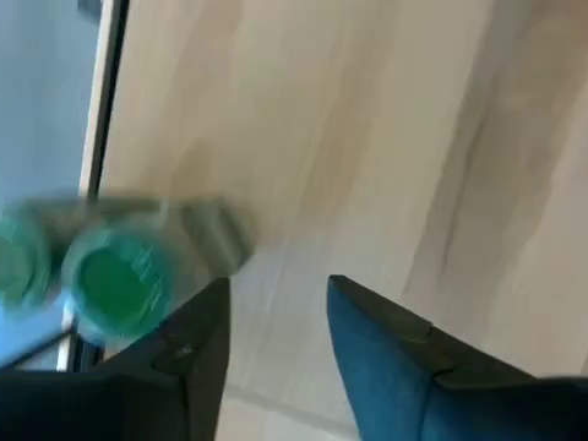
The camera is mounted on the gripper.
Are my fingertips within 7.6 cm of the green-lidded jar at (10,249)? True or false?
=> False
